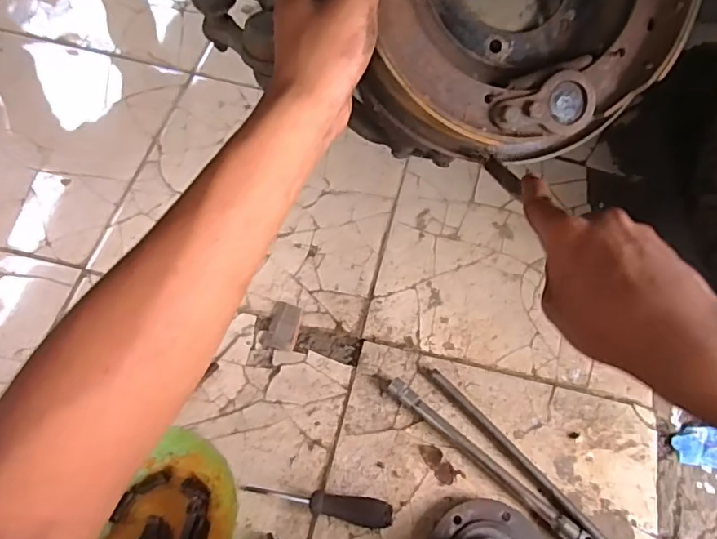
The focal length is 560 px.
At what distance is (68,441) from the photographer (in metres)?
0.250

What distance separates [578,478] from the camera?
0.675 metres

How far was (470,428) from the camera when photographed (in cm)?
69.3

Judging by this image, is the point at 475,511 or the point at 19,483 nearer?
the point at 19,483

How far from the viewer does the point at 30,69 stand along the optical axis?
93.6cm

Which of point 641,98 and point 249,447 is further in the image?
point 641,98

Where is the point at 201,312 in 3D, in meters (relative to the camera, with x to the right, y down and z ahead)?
(-0.081, 0.022, 0.292)

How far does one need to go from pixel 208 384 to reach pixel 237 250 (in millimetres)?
466

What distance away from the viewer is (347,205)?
0.862 meters

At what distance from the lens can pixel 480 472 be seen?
0.667 m

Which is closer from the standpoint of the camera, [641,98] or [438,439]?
[438,439]

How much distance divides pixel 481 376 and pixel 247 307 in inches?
13.01

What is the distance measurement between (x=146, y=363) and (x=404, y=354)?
0.508m

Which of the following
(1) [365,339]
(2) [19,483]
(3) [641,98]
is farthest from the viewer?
(3) [641,98]

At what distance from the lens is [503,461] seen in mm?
672

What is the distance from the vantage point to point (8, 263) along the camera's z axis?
76.5 cm

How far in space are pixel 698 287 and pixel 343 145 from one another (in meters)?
0.712

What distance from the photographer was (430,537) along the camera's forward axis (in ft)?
2.046

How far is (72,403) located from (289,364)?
0.493m

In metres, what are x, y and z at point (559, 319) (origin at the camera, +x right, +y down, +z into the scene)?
(0.113, 0.028, 0.310)

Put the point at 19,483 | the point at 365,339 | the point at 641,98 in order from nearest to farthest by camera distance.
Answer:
1. the point at 19,483
2. the point at 365,339
3. the point at 641,98

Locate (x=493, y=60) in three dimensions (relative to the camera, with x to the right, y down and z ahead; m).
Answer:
(0.099, -0.153, 0.402)

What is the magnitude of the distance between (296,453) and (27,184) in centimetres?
56.2
